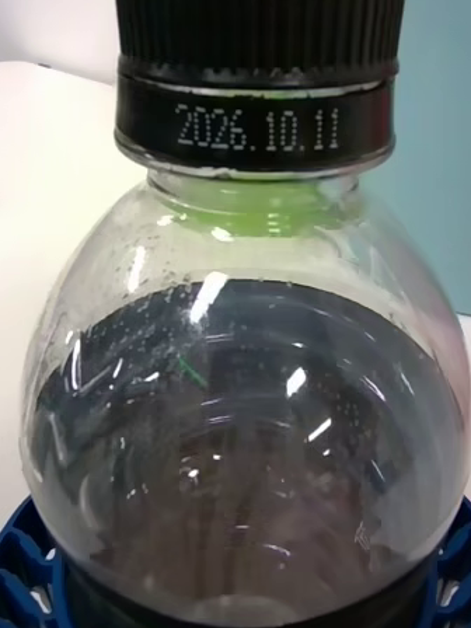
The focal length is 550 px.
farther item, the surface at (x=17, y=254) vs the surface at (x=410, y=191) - The surface at (x=17, y=254)
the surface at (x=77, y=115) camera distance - 55 centimeters
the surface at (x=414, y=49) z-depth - 23 centimeters
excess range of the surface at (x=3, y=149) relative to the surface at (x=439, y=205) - 24 centimeters
